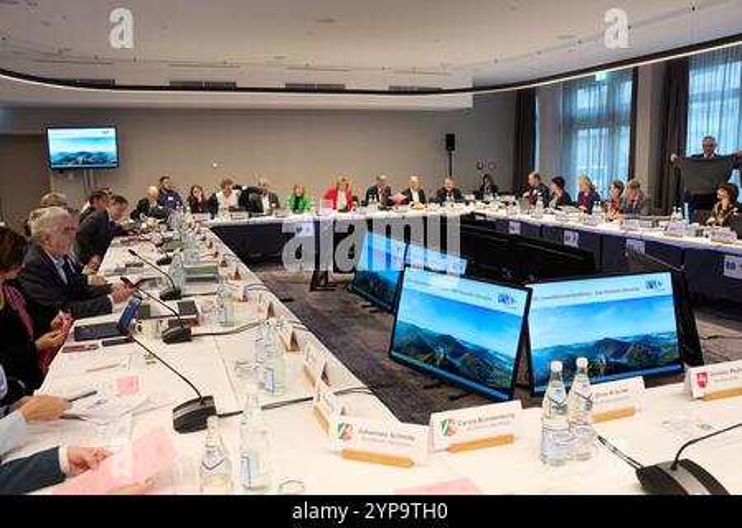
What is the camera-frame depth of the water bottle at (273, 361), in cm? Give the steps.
Edges: (273, 318), (273, 394)
Actual size across the view: about 24.9 cm
Apparent size = 394 - 318 = 76 px
Focal length: about 620 px
Distance = focal length * actual size / apparent size = 620 * 24.9 / 76 = 203.1 cm
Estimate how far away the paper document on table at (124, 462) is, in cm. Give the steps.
Edges: (55, 494), (163, 429)
Actual size across the view: about 28.5 cm
Apparent size = sqrt((163 - 55)^2 + (494 - 429)^2) = 126 px
Distance = focal length * actual size / apparent size = 620 * 28.5 / 126 = 140.2 cm
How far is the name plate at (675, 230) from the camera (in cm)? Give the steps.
Edges: (664, 229), (686, 229)
Actual size across the view: about 20.5 cm
Apparent size = 686 - 664 = 22 px
Distance = focal length * actual size / apparent size = 620 * 20.5 / 22 = 577.7 cm
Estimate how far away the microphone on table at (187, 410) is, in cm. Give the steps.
Edges: (132, 333), (182, 433)
Actual size across the view: about 31.6 cm
Apparent size = sqrt((182 - 132)^2 + (433 - 333)^2) = 112 px
Distance = focal length * actual size / apparent size = 620 * 31.6 / 112 = 174.9 cm
